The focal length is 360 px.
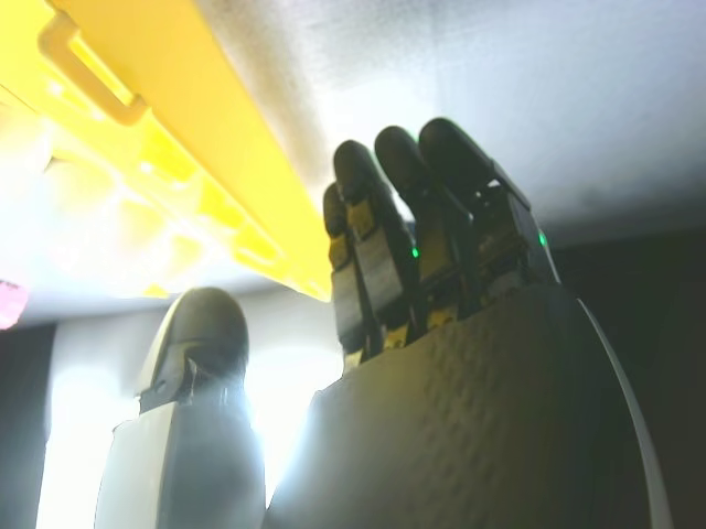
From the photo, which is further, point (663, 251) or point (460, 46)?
point (663, 251)

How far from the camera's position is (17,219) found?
0.234 m

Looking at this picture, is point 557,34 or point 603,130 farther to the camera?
point 603,130

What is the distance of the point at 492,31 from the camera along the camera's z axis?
141 mm

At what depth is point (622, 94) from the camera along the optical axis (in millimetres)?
179

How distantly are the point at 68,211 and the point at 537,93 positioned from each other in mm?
225

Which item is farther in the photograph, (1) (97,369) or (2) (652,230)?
(1) (97,369)

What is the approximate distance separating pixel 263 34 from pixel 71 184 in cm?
10.8

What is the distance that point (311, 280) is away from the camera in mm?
196

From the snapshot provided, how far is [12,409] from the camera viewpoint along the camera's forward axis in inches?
18.31

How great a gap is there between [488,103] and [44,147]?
0.640 feet

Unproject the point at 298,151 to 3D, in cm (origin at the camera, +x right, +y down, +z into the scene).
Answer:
(-4.1, -6.7, 19.5)

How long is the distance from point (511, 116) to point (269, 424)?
1.242 feet

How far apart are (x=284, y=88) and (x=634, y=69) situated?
0.534 ft

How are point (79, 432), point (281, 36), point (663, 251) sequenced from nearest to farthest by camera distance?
point (281, 36) < point (663, 251) < point (79, 432)

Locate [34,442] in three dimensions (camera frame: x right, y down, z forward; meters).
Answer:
(-0.439, 0.218, 0.450)

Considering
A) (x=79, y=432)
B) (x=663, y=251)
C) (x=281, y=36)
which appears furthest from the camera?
(x=79, y=432)

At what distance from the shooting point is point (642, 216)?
324 millimetres

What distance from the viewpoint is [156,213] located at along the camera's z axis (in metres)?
0.201

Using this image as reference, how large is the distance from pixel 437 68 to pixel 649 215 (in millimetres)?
281

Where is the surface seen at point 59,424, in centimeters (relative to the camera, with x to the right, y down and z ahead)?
(-40.5, 19.4, 45.0)

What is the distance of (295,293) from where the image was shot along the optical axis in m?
0.410

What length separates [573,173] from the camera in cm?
24.8
